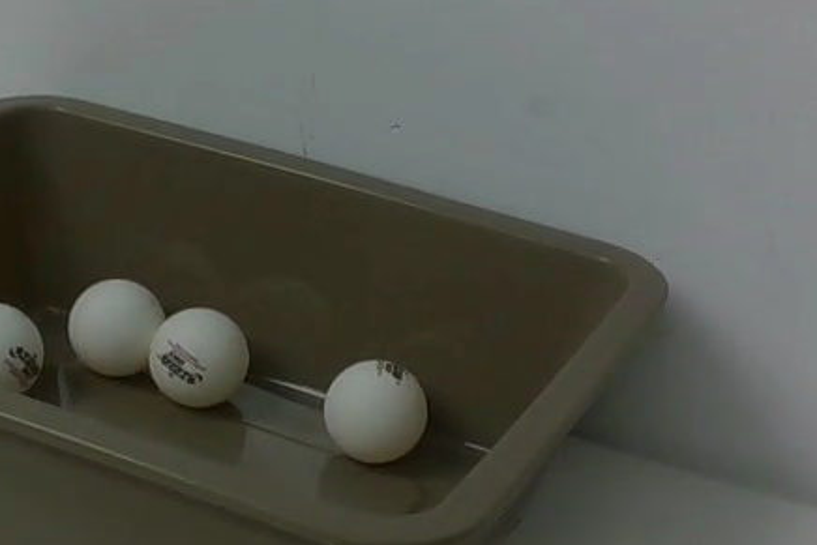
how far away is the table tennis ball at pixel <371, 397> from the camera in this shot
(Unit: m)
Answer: 0.650
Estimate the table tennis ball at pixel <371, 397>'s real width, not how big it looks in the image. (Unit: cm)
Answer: 4.0
